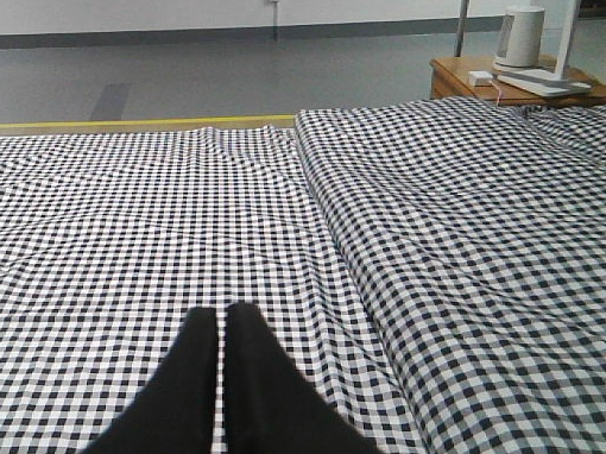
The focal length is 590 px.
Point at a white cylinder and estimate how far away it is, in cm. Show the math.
Position in the image: (518, 48)
Endpoints: (515, 66), (525, 6)
Span in pixels = sqrt((525 - 515)^2 + (66 - 6)^2) = 61 px
Real span ≈ 18.4 cm
Distance = focal length * real span / span in pixels = 590 * 18.4 / 61 = 178.0 cm
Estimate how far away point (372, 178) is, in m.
1.09
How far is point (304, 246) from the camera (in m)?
1.01
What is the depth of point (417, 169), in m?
1.13
